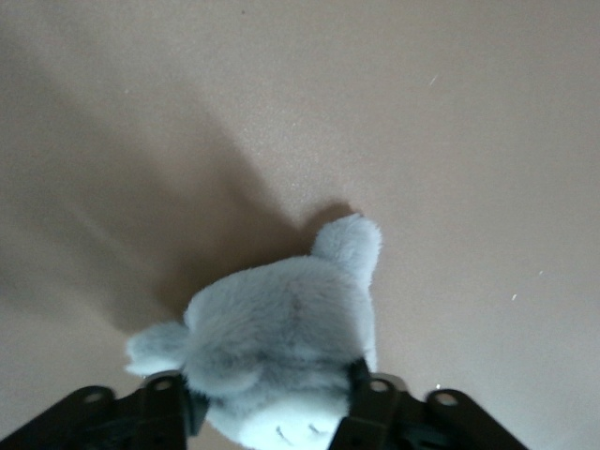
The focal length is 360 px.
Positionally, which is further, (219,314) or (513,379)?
(513,379)

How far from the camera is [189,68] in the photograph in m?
0.126

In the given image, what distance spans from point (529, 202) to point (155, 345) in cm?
21.6

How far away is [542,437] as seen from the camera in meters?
0.365

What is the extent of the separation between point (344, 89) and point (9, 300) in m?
0.155

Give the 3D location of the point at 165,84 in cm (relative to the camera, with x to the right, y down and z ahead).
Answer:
(-4.8, -5.0, 12.6)

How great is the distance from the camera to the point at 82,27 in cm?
11.2

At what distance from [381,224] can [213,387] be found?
4.24 inches

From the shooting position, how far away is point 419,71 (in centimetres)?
15.5

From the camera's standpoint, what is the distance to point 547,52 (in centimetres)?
17.3

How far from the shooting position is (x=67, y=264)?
0.140m

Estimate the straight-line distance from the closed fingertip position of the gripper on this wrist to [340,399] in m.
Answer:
0.043

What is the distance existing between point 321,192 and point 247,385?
8.5 cm

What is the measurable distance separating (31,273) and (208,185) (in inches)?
2.94

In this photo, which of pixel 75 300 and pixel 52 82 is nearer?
pixel 52 82

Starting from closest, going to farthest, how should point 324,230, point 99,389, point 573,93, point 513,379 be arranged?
point 99,389 < point 324,230 < point 573,93 < point 513,379

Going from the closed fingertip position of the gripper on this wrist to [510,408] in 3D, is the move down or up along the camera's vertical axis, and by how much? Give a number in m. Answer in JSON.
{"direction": "down", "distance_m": 0.095}

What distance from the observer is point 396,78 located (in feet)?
0.502

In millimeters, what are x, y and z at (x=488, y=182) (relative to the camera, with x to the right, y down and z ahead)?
(101, -25, 196)

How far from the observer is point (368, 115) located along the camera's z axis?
15.6 centimetres

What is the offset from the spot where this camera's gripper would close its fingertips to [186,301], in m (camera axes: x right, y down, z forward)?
(-0.043, -0.029, 0.000)

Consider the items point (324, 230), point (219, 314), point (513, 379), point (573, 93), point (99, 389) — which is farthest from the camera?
point (513, 379)

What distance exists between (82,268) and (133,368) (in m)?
0.050

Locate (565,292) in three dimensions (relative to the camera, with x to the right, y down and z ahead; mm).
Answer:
(197, 48, 269)

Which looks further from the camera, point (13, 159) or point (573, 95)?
point (573, 95)

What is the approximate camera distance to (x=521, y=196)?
0.687 ft

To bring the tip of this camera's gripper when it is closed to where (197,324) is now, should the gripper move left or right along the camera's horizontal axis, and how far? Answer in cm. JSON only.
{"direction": "left", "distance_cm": 3.1}
